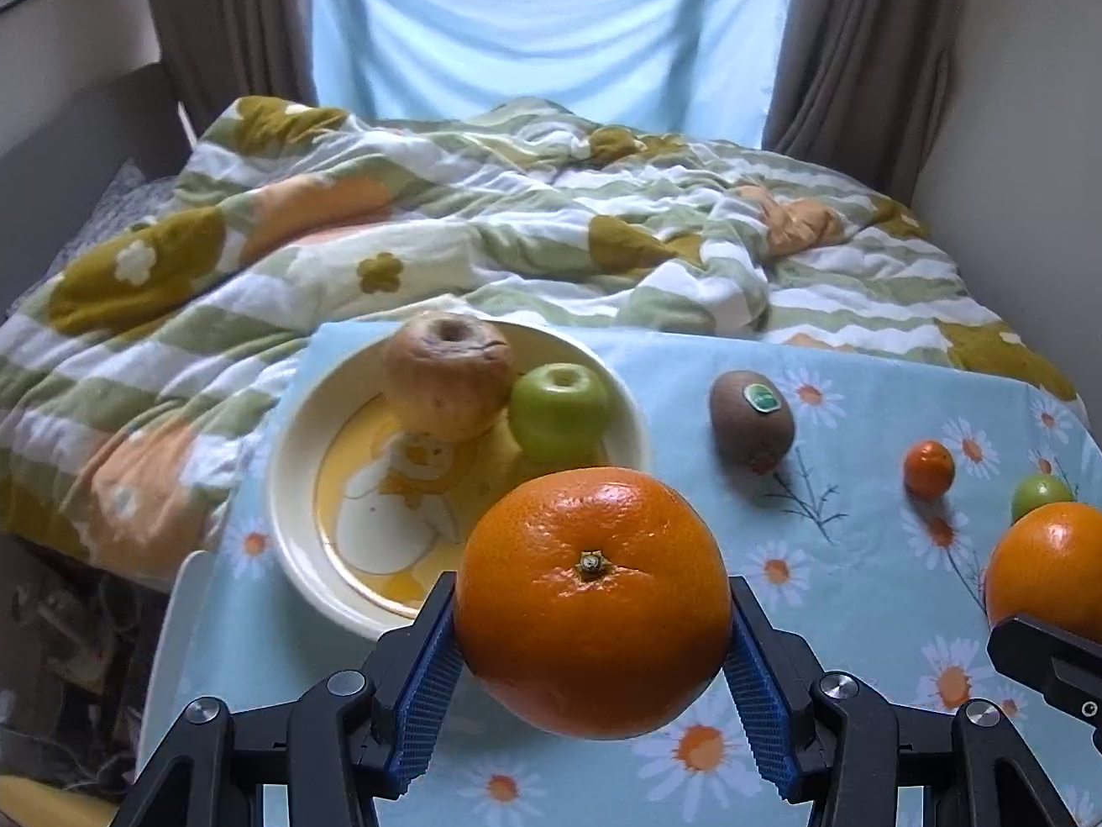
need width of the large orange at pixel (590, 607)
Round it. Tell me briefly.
Around 5 centimetres, I'd say.
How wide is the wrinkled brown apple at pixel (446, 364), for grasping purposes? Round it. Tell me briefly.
I'd say 6 centimetres.
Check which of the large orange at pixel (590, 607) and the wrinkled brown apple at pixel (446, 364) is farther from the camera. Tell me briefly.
The wrinkled brown apple is the more distant one.
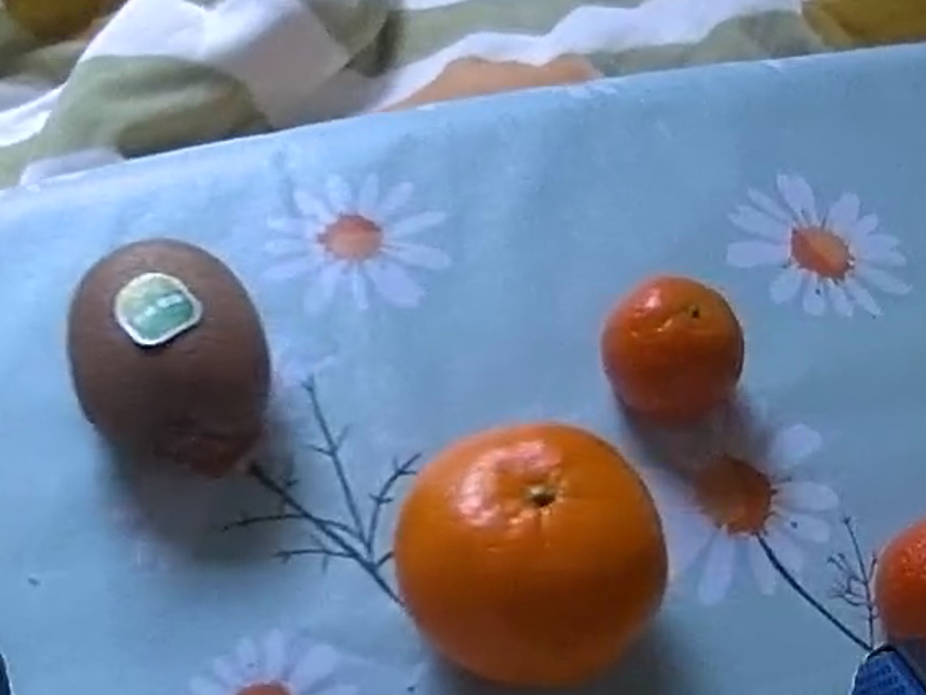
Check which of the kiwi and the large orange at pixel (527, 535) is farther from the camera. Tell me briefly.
The kiwi is the more distant one.
